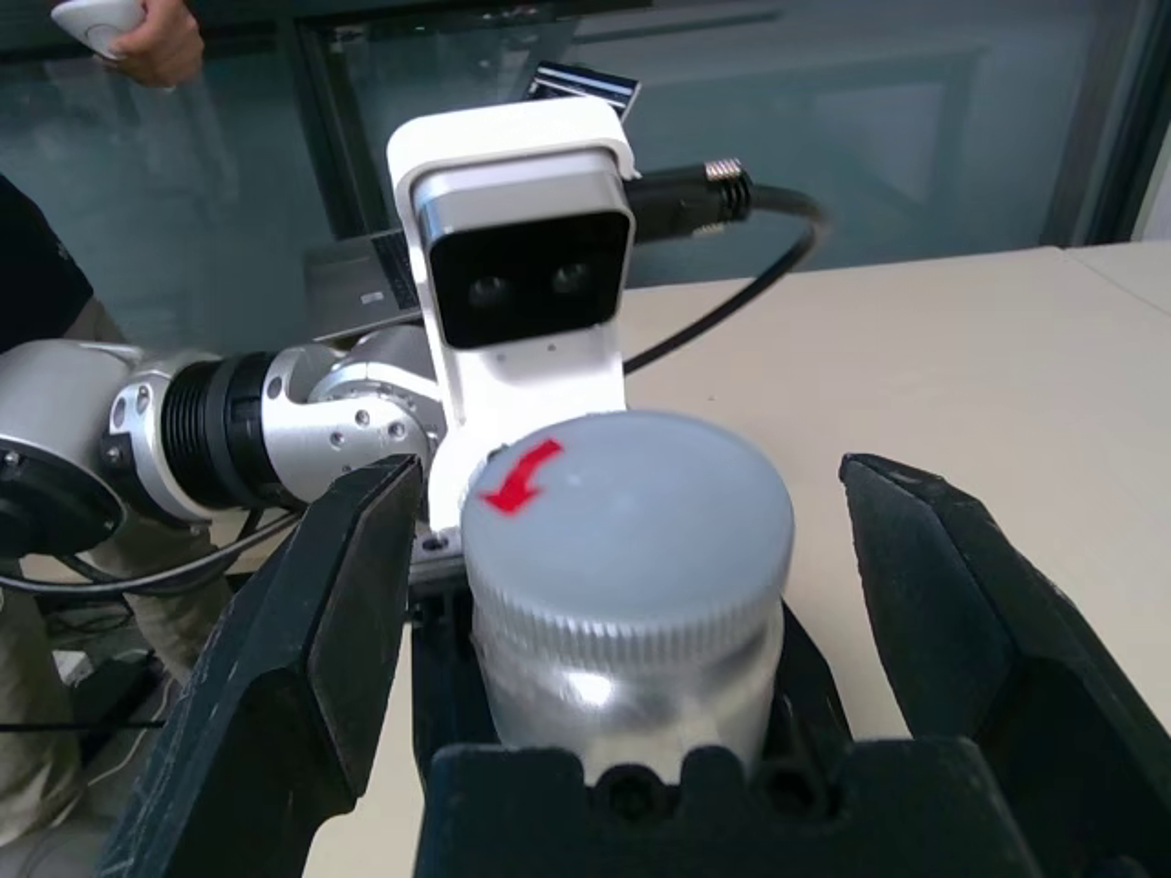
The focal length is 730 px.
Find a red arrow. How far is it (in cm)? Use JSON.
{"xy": [515, 494], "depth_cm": 12.0}
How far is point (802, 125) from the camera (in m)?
1.02
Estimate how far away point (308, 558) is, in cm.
9.3
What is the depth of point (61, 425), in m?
0.26
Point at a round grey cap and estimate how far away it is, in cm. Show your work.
Position in the image: (628, 535)
Opposite edges: (465, 560), (793, 519)
Size in pixels = √((793 − 465)² + (560 − 519)²) = 331 px
Real size ≈ 5.1 cm
Distance from the camera = focal length × real size / size in pixels = 730 × 5.1 / 331 = 11.2 cm
